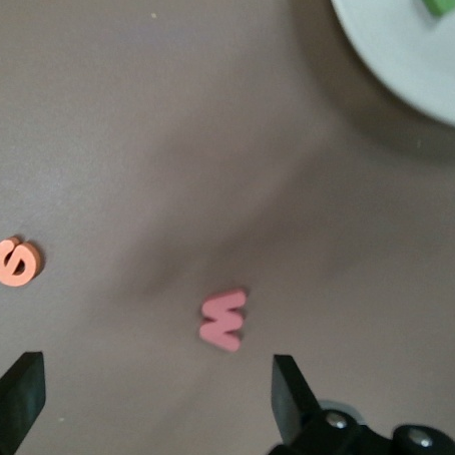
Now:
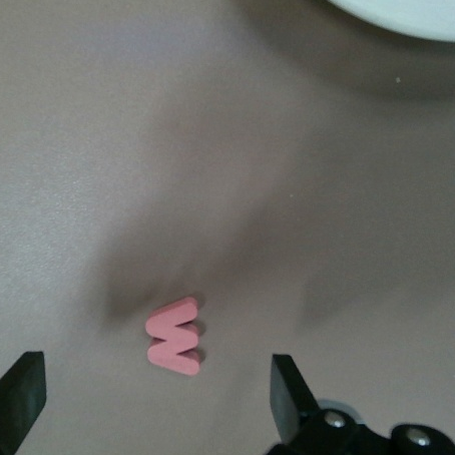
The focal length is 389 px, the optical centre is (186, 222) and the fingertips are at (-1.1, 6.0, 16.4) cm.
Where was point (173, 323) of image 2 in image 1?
[224, 307]
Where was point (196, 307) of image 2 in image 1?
[244, 296]
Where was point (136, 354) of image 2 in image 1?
[189, 330]
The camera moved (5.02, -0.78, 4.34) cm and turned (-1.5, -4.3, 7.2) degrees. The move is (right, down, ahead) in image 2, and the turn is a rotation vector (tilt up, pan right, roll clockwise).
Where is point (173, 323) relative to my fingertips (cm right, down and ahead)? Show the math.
In image 1: (224, 307)
Lens distortion: small
With the camera's turn undone = (224, 307) rotated by (1.5, 4.3, -7.2) degrees = (263, 290)
Disparity in x = 263 − 173 = 90 px
Pixels from centre = 263 − 186 = 77 px
Depth = (focal length × move right − pixels from centre × move ahead) ÷ disparity = (389 × 5.02 − 77 × 4.34) ÷ 90 = (1952.78 − 334.18) ÷ 90 = 1618.6 ÷ 90 = 18.0 cm
Right of the camera = (x − centre x) × depth ÷ focal length = (173 − 186) × 18.0 ÷ 389 = -0.6 cm
Down from the camera = (y − centre y) × depth ÷ focal length = (323 − 222) × 18.0 ÷ 389 = 4.7 cm
Offset = (right, down, depth) − fingertips = (-0.6, 4.7, 18.0) − (-1.1, 6.0, 16.4) = (0.5, -1.3, 1.6) cm
Is that point where the fingertips would close? no
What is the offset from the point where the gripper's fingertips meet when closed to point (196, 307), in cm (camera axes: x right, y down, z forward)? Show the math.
In image 1: (244, 296)
Lens distortion: small
With the camera's turn undone = (244, 296) rotated by (1.5, 4.3, -7.2) degrees = (282, 277)
Disparity in x = 282 − 196 = 86 px
Pixels from centre = 282 − 186 = 96 px
Depth = (focal length × move right − pixels from centre × move ahead) ÷ disparity = (389 × 5.02 − 96 × 4.34) ÷ 86 = (1952.78 − 416.64) ÷ 86 = 1536.14 ÷ 86 = 17.9 cm
Right of the camera = (x − centre x) × depth ÷ focal length = (196 − 186) × 17.9 ÷ 389 = 0.5 cm
Down from the camera = (y − centre y) × depth ÷ focal length = (307 − 222) × 17.9 ÷ 389 = 3.9 cm
Offset = (right, down, depth) − fingertips = (0.5, 3.9, 17.9) − (-1.1, 6.0, 16.4) = (1.6, -2.1, 1.5) cm
Is that point where the fingertips would close? no
